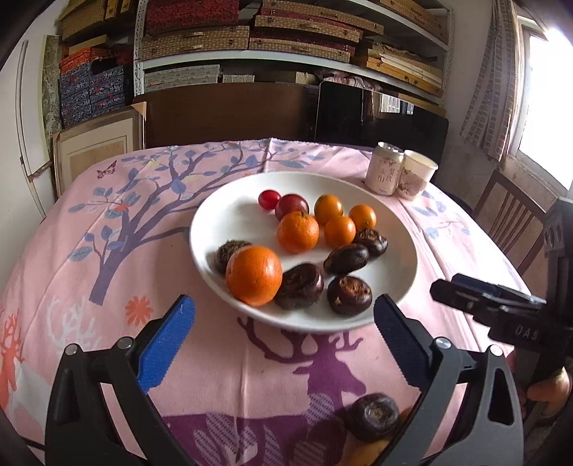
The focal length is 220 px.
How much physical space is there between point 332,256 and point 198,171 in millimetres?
305

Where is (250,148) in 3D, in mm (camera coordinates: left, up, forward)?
(75, 194, 459)

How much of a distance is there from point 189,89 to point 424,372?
1.173 m

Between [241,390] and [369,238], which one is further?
[369,238]

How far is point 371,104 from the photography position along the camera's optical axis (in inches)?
36.71

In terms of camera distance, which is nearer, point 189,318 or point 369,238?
point 189,318

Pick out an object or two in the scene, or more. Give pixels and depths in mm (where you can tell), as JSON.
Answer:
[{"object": "dark chestnut", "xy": [300, 286], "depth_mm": 169}, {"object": "big orange", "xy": [253, 275], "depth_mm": 151}, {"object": "white plate", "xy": [222, 211], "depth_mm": 265}, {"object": "paper cup", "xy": [415, 175], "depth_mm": 346}, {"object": "loose chestnut", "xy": [372, 416], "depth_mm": 104}, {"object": "wooden chair", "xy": [508, 222]}]

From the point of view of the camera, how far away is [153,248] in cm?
22.6

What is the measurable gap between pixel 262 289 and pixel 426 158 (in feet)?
1.375

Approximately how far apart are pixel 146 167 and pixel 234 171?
0.194 metres

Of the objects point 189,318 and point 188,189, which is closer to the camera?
point 189,318

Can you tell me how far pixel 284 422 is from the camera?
0.383ft

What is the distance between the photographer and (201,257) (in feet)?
0.618

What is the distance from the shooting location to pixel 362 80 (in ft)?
3.341

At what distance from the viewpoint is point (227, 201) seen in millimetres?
277

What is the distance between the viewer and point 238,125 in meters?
0.972

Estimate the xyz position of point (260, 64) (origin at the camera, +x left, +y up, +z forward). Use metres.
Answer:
(0.127, 0.923, 0.919)

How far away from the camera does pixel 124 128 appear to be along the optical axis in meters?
0.765
